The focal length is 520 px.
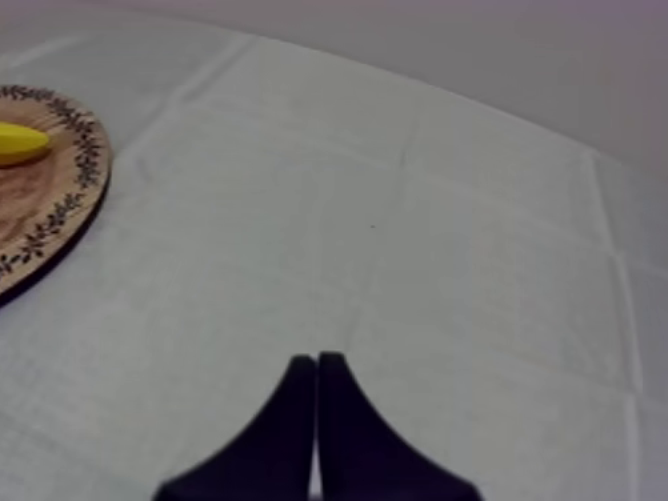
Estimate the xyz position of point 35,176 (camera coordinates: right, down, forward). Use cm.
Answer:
(-23.2, -5.8, 35.2)

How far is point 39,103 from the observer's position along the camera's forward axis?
1.360 ft

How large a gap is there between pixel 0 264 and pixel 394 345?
10.38 inches

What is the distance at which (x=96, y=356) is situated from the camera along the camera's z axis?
27.3 centimetres

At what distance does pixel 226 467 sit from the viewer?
0.215ft

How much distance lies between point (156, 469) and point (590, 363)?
1.003ft

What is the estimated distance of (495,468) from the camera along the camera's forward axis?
0.276m

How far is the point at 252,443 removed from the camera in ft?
0.241

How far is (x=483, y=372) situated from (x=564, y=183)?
0.287m

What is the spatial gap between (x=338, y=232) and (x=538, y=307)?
166 mm

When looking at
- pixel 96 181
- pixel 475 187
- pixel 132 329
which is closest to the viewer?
pixel 132 329

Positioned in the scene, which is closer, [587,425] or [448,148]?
[587,425]

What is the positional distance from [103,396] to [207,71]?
0.377 meters

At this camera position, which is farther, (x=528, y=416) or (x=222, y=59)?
(x=222, y=59)

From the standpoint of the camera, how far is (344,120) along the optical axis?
1.655 ft

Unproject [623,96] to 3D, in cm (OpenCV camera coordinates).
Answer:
(36.5, -19.5, 56.1)

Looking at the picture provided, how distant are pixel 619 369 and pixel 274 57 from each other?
482 millimetres

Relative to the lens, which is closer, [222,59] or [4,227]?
[4,227]

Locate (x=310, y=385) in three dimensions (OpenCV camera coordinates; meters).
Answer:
(-0.004, 0.025, 0.095)

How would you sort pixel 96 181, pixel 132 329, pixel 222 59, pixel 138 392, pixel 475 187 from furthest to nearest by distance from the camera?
pixel 222 59, pixel 475 187, pixel 96 181, pixel 132 329, pixel 138 392

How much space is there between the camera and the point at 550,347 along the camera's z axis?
353 millimetres

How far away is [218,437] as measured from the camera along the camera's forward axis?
25.8 cm

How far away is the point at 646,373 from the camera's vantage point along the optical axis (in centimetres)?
35.2
